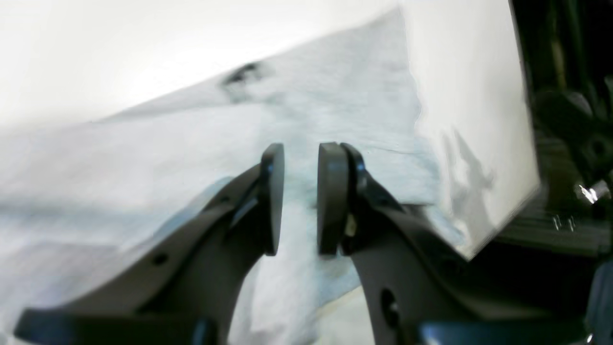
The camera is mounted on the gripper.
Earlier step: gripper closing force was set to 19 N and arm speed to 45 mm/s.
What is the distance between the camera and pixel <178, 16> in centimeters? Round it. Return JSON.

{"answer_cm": 19}

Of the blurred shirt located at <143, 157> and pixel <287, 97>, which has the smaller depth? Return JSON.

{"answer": "blurred shirt located at <143, 157>"}

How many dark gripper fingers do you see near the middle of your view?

Two

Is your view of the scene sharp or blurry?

The view is blurry, with little fine detail visible.

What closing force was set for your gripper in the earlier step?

19 N

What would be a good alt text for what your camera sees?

A dark two-fingered gripper over a pale blue and white cloth on a white surface.

